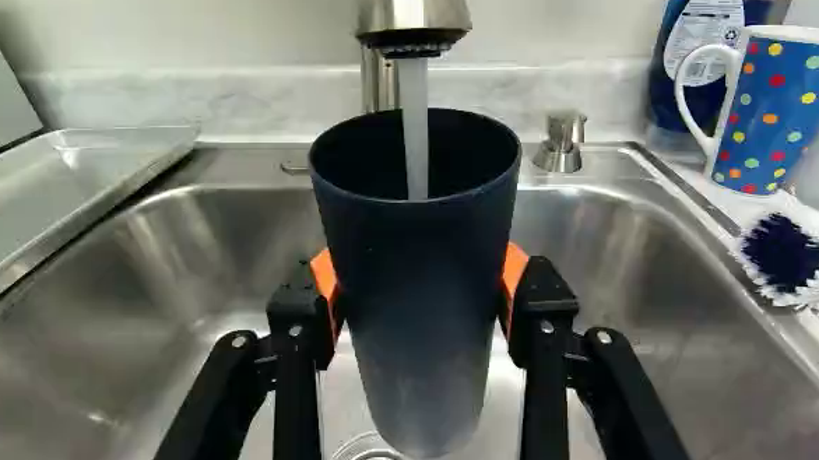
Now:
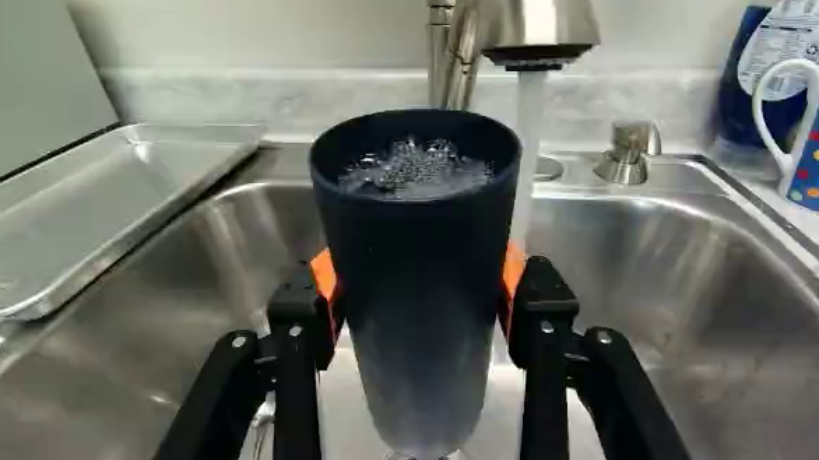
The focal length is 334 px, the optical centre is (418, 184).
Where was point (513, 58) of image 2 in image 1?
[389, 44]
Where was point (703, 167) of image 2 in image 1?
[635, 153]
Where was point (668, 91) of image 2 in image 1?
[602, 81]
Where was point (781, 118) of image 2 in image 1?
[705, 102]
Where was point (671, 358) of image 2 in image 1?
hidden
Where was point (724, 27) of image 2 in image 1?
[651, 16]
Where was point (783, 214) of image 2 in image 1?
[705, 195]
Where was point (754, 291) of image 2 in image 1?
[676, 270]
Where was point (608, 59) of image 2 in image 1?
[544, 50]
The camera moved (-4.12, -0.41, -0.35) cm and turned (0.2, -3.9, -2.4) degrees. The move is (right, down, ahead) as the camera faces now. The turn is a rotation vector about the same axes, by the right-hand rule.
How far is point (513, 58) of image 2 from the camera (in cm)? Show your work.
In image 1: (389, 44)
Lens distortion: small
Corrected for the turn = (389, 44) rotated by (-0.2, 3.9, 2.4) degrees = (418, 45)
Shift in x = 418 − 513 = -95 px
Pixels from centre = 418 − 418 = 0 px
Depth = (focal length × move right − pixels from centre × move ahead) ÷ shift = (334 × (-4.12) − 0 × (-0.35)) ÷ (-95) = (-1376.08 − 0) ÷ (-95) = -1376.08 ÷ (-95) = 14.5 cm
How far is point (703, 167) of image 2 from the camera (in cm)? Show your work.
In image 1: (635, 153)
Lens distortion: small
Corrected for the turn = (635, 153) rotated by (-0.2, 3.9, 2.4) degrees = (670, 163)
Shift in x = 670 − 703 = -33 px
Pixels from centre = 670 − 418 = 252 px
Depth = (focal length × move right − pixels from centre × move ahead) ÷ shift = (334 × (-4.12) − 252 × (-0.35)) ÷ (-33) = (-1376.08 − (-88.2)) ÷ (-33) = -1287.88 ÷ (-33) = 39.0 cm
